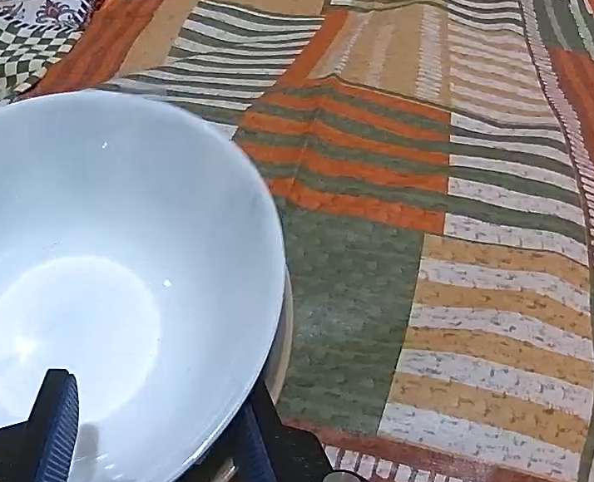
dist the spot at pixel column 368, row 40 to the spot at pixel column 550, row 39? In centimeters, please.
19.9
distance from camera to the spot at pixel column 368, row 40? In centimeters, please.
37.6
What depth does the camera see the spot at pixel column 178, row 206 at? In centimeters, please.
15.8
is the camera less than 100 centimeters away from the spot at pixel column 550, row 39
yes
